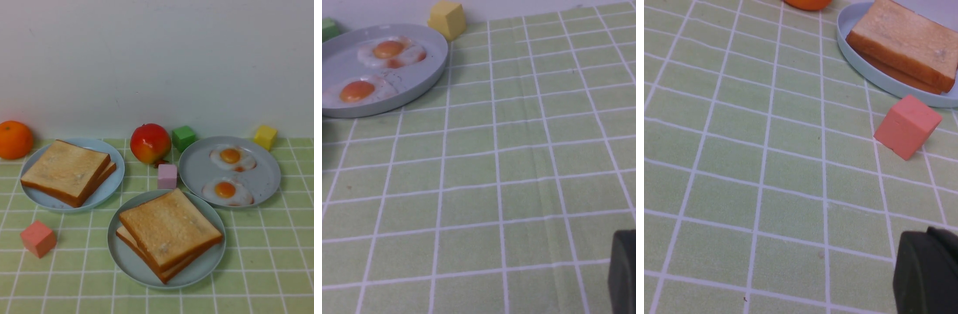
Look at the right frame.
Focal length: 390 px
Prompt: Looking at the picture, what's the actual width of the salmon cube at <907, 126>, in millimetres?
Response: Probably around 36 millimetres.

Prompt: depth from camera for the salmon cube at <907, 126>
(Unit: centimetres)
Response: 31.1 centimetres.

